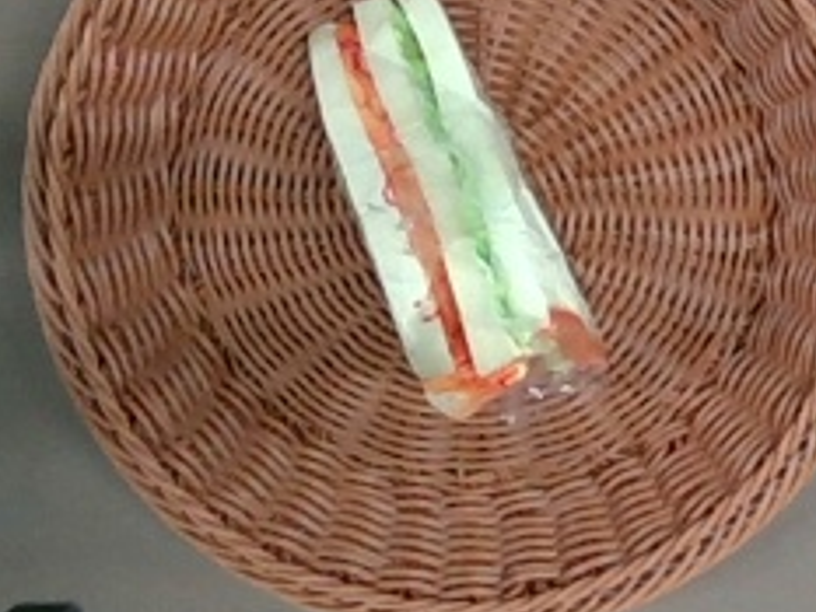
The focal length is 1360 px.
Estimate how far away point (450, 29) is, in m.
0.442
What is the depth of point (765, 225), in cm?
48.9
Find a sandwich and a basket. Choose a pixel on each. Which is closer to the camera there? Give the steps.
Sandwich: pixel (443, 215), depth ≈ 40.7 cm
Basket: pixel (695, 5), depth ≈ 47.8 cm
Comparison: 40.7 < 47.8
Closer to the camera: sandwich
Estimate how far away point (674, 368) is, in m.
0.498
